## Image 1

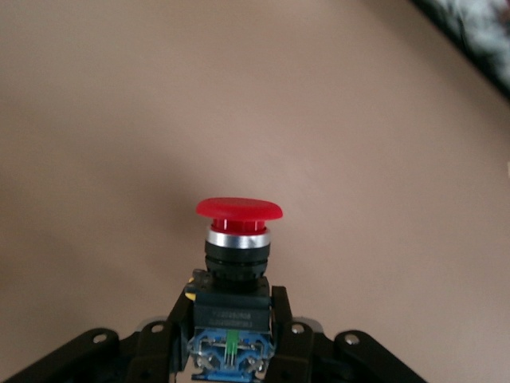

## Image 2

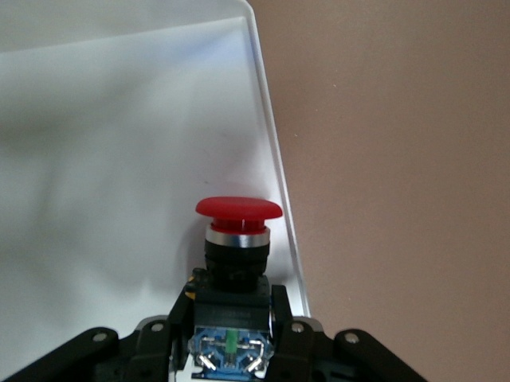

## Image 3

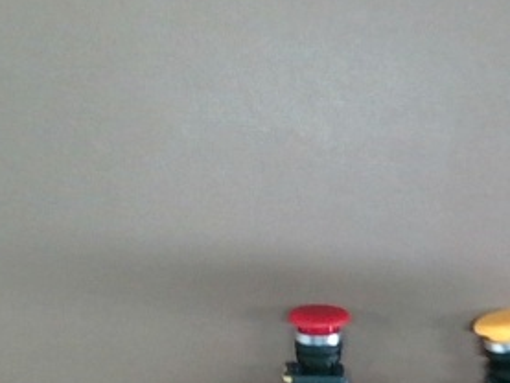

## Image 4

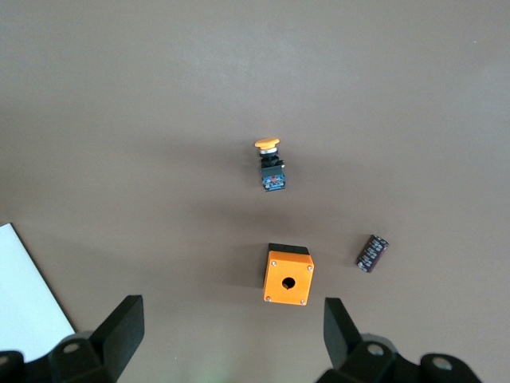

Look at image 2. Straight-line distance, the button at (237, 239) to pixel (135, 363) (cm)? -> 5.8 cm.
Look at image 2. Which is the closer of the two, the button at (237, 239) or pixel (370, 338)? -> Pixel (370, 338).
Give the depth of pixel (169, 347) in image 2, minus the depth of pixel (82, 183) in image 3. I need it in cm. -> -35.5 cm.
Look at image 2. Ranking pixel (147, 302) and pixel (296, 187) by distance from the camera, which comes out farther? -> Pixel (296, 187).
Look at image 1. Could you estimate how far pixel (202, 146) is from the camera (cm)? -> 36.7 cm.
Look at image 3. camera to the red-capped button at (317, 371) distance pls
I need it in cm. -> 42.8 cm.
